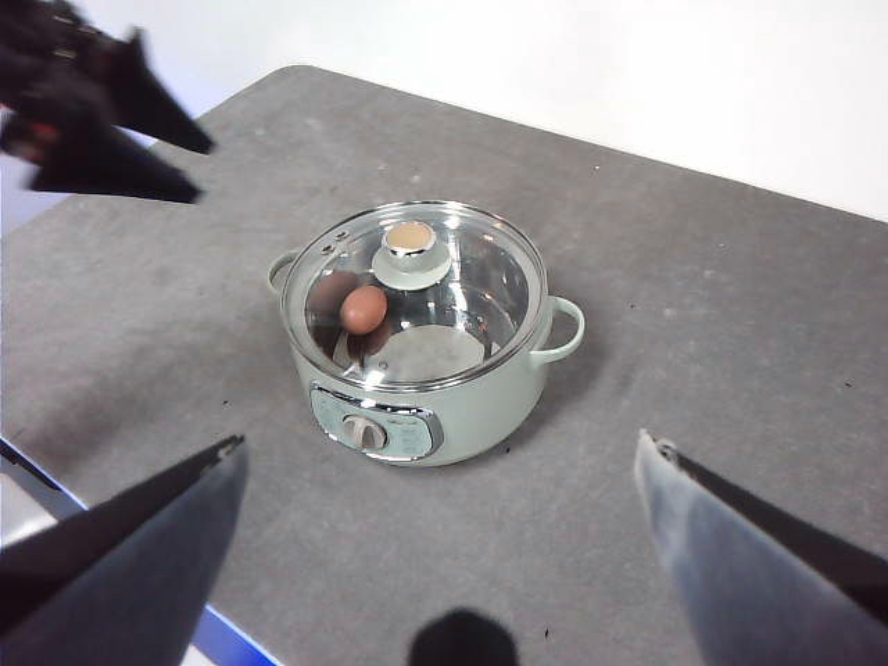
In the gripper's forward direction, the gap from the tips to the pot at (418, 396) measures 32.2 cm.
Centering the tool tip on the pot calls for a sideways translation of 2.8 cm to the left.
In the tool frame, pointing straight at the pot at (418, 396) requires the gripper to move down.
